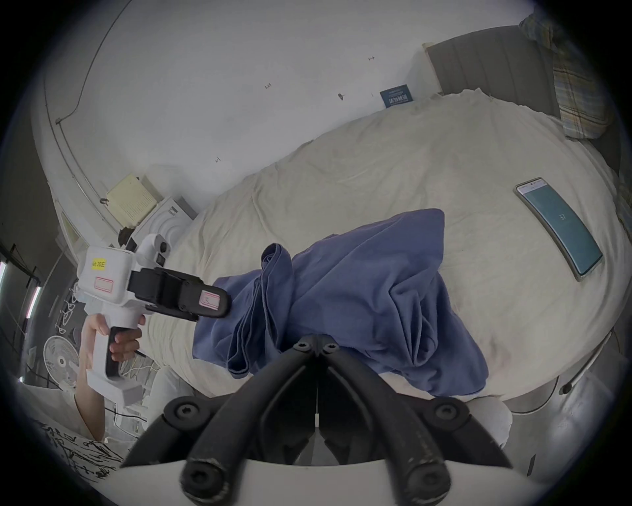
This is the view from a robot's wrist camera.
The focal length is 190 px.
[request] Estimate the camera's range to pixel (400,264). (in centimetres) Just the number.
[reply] 14.3
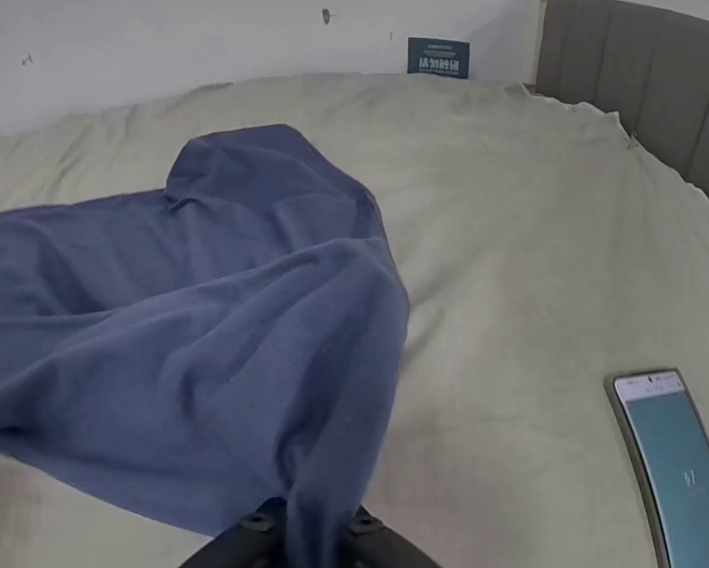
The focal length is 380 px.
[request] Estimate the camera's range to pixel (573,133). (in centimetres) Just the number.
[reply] 53.2
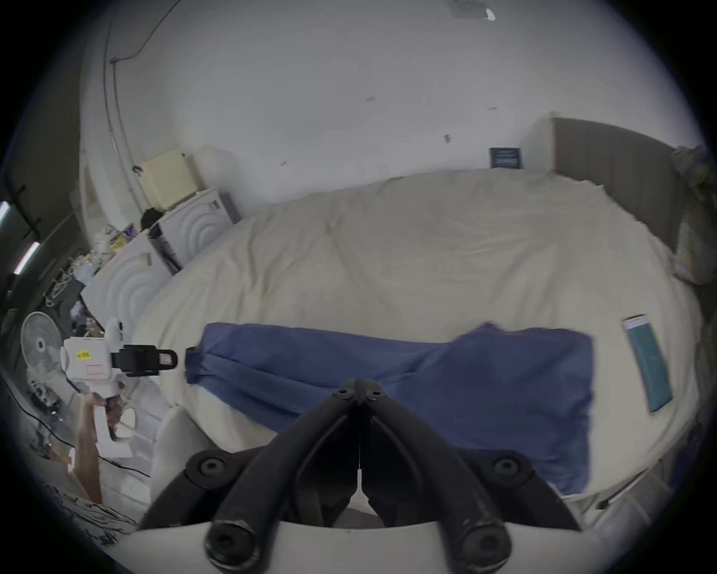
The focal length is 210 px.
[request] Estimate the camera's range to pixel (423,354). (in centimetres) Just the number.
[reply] 22.7
